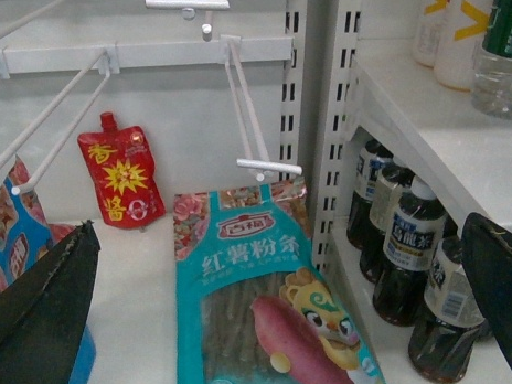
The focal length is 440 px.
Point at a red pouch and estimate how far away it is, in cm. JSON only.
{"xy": [118, 157], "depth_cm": 61.5}
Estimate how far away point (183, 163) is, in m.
0.647
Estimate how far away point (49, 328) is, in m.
0.077
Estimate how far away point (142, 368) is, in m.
0.463
